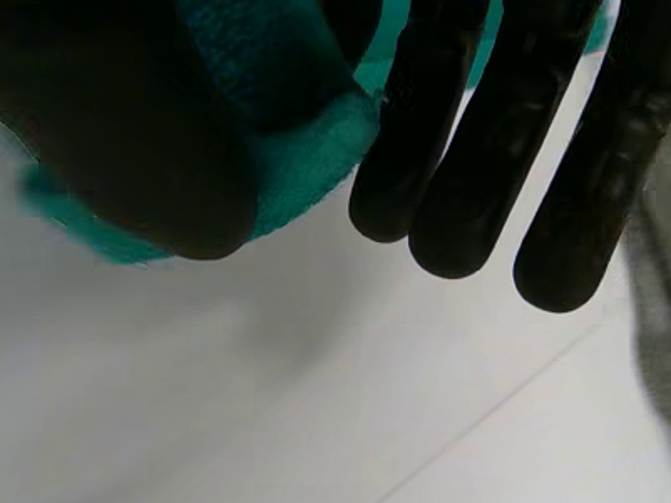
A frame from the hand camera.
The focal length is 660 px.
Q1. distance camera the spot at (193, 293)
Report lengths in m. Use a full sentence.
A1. Along the camera's viewing axis, the spot at (193, 293) is 0.198 meters out.

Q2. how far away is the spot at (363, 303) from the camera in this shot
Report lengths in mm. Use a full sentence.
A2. The camera is separated from the spot at (363, 303) by 234 millimeters.

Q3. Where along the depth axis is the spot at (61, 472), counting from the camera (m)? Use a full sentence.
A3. Relative to the camera, the spot at (61, 472) sits at a depth of 0.170 meters.

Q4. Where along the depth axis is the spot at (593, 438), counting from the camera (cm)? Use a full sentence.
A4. The distance between the lens and the spot at (593, 438) is 30.1 centimeters.

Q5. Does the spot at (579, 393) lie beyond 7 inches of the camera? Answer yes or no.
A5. Yes.

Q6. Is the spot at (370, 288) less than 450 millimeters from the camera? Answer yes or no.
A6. Yes.

